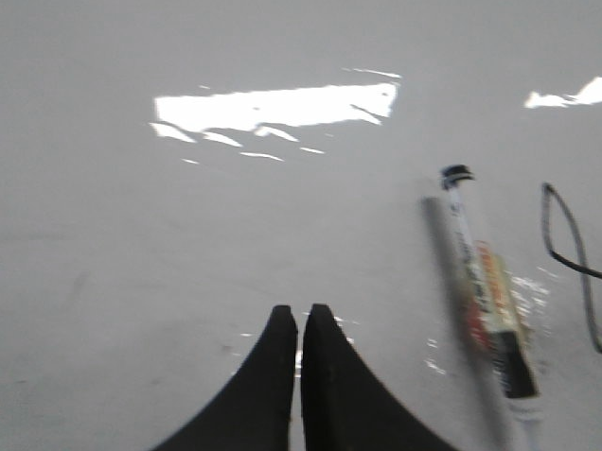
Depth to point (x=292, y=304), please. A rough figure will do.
21 cm
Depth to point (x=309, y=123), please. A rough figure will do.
24 cm
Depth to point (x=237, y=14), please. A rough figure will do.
25 cm
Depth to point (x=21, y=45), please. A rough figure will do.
21 cm
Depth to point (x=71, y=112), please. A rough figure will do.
21 cm
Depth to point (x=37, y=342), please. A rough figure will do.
19 cm
